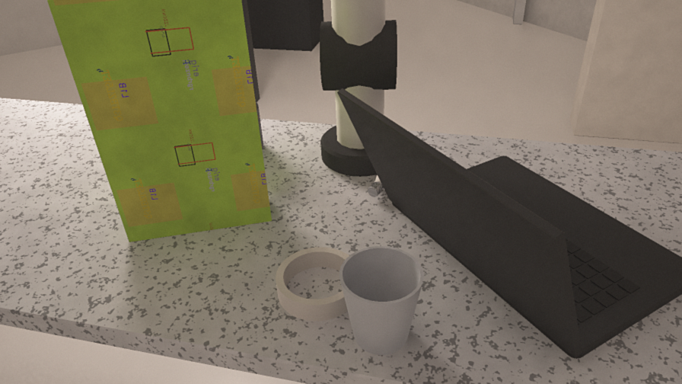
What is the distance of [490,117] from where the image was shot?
2278mm

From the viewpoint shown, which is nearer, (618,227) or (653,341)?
(653,341)

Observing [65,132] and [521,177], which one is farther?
[65,132]

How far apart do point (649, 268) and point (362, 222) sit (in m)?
0.337

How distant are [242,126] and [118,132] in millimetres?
138

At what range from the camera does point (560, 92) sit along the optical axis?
246.8cm

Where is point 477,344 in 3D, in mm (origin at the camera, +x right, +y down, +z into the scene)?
(136, 152, 521)

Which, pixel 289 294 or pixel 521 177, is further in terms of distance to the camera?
pixel 521 177

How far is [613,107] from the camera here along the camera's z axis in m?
2.017

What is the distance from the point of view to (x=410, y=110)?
237.0cm

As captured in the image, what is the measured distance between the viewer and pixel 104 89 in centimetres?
56.4

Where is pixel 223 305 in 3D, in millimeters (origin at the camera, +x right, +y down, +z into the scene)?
(-130, 125, 578)

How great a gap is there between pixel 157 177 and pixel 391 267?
307 millimetres

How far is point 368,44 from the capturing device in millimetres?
696

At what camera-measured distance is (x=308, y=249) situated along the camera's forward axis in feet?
2.015

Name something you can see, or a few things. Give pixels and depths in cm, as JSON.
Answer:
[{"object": "cup", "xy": [381, 284], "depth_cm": 54.0}, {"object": "laptop", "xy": [521, 240], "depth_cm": 42.0}]

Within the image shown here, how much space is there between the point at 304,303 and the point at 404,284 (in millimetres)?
105

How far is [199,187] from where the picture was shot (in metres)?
0.651
